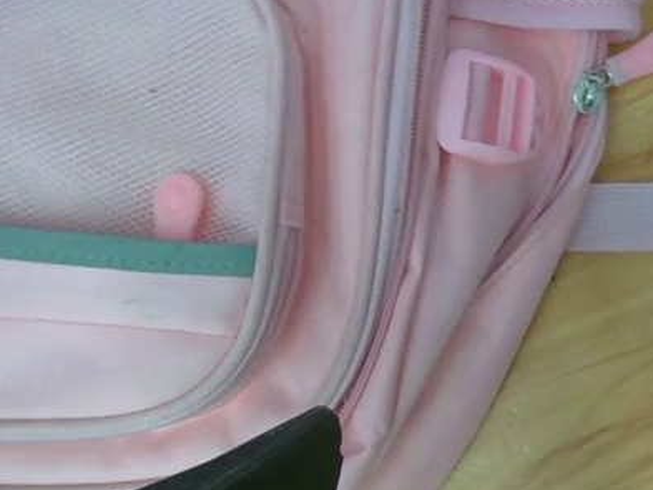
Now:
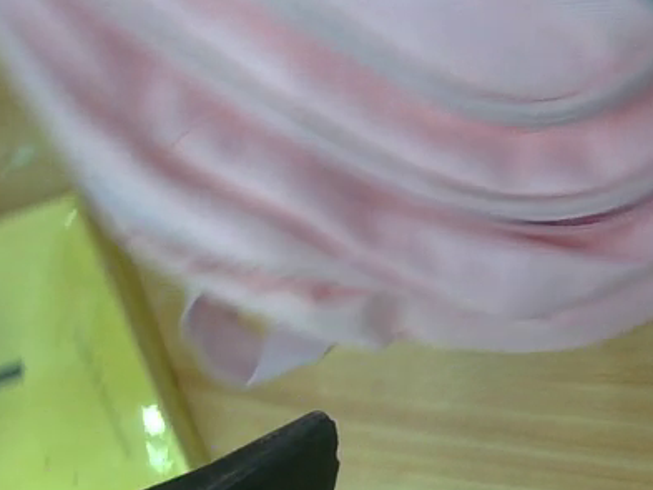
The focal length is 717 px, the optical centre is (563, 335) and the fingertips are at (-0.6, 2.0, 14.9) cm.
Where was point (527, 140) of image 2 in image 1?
[230, 406]
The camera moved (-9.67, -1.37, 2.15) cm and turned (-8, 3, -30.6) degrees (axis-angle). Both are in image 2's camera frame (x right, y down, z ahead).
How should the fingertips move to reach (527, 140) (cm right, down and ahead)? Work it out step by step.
In image 1: (230, 406)
Lens distortion: small
Without the rotation = (230, 406) rotated by (8, -3, 30.6) degrees = (217, 114)
Parallax in x = 217 - 527 = -310 px
Pixels from centre = 217 - 563 = -346 px
Depth = (focal length * move right - pixels from centre * move ahead) / parallax = (717 * (-9.67) - (-346) * 2.15) / (-310) = (-6933.39 - (-743.9)) / (-310) = -6189.49 / (-310) = 20.0 cm
Right of the camera = (x - centre x) * depth / focal length = (527 - 563) * 20.0 / 717 = -1.0 cm
Down from the camera = (y - centre y) * depth / focal length = (140 - 335) * 20.0 / 717 = -5.4 cm
Offset = (right, down, depth) - fingertips = (-1.0, -5.4, 20.0) - (-0.6, 2.0, 14.9) = (-0.4, -7.4, 5.1) cm
Between the fingers? no
